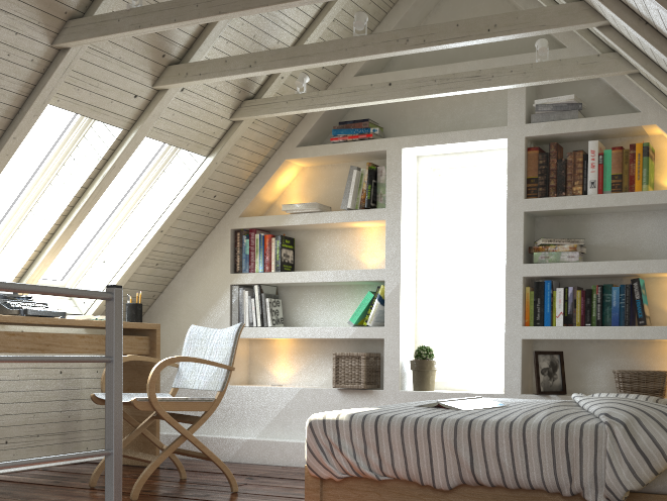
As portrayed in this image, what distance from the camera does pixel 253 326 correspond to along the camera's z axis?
533 cm

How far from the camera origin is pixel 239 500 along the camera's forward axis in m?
3.82

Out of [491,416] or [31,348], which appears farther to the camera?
[31,348]

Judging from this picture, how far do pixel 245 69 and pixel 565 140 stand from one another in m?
1.70

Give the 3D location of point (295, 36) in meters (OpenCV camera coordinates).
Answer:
(-0.19, -1.07, 4.74)

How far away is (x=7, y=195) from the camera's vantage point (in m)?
4.65

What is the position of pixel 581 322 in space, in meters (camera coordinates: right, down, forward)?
(1.25, 0.36, 4.39)

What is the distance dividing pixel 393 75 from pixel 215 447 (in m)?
2.38

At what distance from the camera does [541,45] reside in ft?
13.5

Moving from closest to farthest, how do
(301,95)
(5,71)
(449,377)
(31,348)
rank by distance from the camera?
(5,71), (31,348), (301,95), (449,377)

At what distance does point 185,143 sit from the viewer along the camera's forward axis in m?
4.79

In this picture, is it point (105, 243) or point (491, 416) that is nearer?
point (491, 416)

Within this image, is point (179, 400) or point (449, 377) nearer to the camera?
point (179, 400)

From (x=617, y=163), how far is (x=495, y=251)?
89cm

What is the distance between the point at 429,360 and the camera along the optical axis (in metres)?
4.79

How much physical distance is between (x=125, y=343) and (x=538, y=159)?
240 cm

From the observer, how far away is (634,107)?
4.46 meters

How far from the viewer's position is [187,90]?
452 cm

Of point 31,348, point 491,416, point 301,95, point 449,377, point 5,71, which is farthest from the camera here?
point 449,377

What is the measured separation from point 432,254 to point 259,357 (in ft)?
4.17

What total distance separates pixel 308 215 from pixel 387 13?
1.18m

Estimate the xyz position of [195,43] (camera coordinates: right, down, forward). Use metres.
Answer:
(-0.63, -0.93, 4.32)

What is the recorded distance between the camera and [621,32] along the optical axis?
10.9 ft
